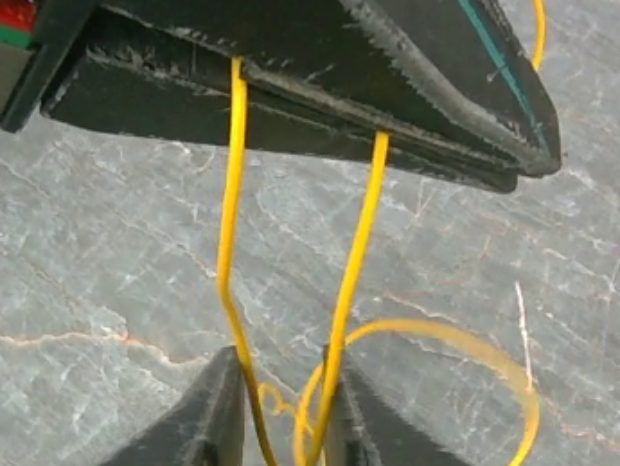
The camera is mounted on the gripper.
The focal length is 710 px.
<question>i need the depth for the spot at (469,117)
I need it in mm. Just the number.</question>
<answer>106</answer>
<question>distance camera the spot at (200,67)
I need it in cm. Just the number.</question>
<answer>9.7</answer>
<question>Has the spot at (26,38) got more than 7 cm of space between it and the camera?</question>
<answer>yes</answer>
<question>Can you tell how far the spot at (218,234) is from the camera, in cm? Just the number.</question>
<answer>44.7</answer>
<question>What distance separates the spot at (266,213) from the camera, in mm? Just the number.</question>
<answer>456</answer>
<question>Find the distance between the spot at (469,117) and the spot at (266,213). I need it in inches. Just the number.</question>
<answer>13.9</answer>
